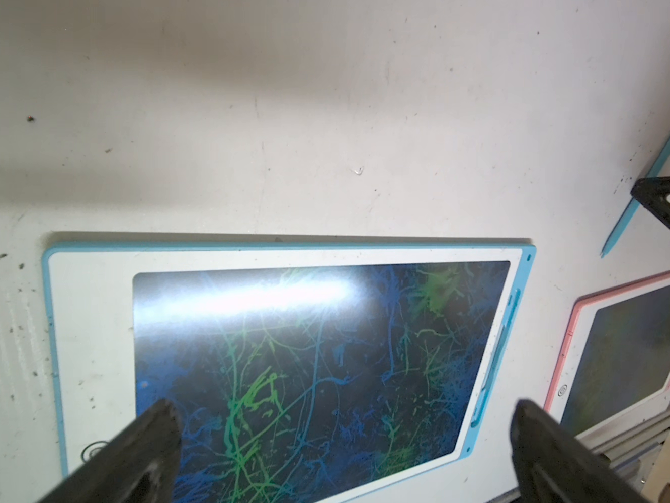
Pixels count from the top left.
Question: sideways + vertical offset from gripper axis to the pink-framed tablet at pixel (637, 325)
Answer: It's 12.8 inches right and 6.8 inches down.

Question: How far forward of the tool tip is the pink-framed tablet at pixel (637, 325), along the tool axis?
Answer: 8.9 inches forward.

